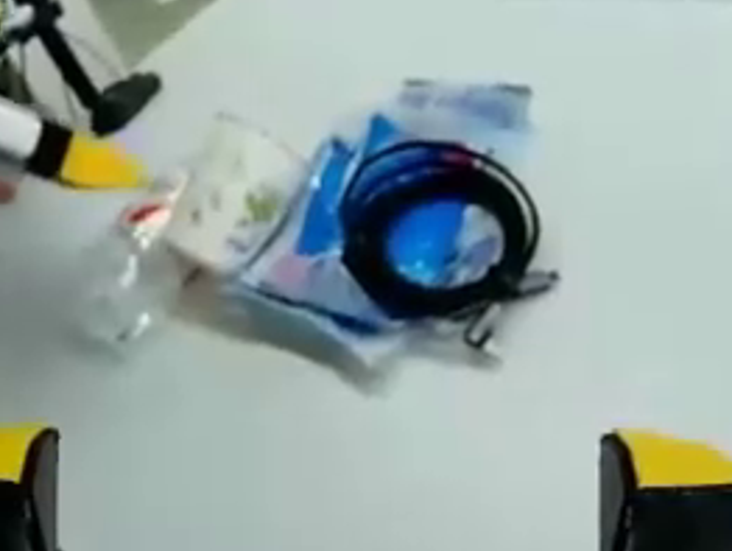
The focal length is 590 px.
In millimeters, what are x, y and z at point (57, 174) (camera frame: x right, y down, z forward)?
(-168, -49, 287)

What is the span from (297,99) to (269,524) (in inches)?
14.34

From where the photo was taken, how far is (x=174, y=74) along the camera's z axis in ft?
2.072

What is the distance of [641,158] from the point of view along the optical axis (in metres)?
0.327

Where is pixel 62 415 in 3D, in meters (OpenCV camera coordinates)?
(-0.186, 0.096, 0.332)

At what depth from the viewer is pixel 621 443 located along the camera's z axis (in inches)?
3.89

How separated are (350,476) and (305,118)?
30.9cm

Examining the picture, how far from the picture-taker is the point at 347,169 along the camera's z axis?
0.358 m

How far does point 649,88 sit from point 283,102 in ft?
1.013

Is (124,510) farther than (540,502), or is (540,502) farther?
(124,510)

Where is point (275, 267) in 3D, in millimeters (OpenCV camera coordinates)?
(-48, -4, 316)

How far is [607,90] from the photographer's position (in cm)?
37.7

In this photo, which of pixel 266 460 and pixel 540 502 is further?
pixel 266 460

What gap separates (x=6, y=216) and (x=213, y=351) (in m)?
0.356

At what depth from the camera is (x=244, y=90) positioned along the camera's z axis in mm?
539

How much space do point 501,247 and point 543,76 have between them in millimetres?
178

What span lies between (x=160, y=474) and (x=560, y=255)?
23.8cm

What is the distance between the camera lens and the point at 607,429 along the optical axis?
236 millimetres

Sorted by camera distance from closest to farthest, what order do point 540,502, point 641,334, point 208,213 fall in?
point 540,502 → point 641,334 → point 208,213

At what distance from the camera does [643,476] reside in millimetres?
88

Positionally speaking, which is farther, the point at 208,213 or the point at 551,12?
the point at 551,12

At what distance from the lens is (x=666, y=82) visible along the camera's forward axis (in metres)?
0.362

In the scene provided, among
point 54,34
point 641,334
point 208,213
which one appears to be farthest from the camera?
point 54,34
